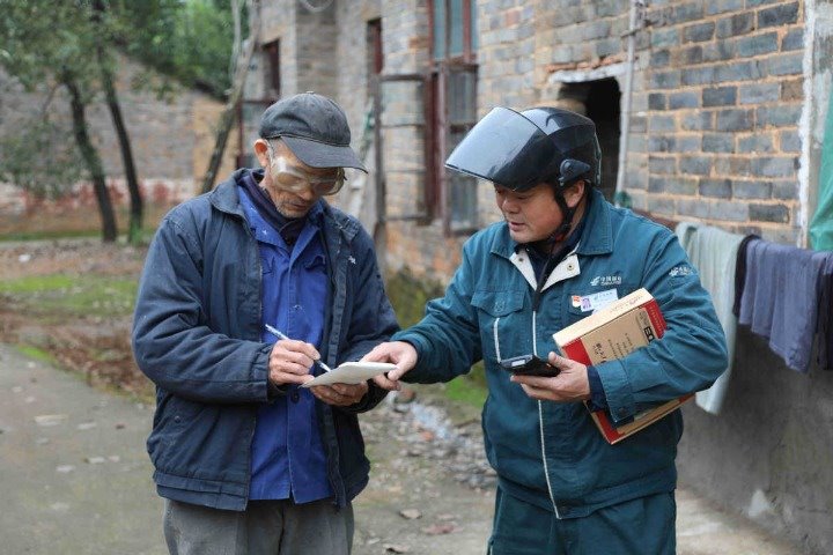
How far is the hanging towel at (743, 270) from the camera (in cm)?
447.3
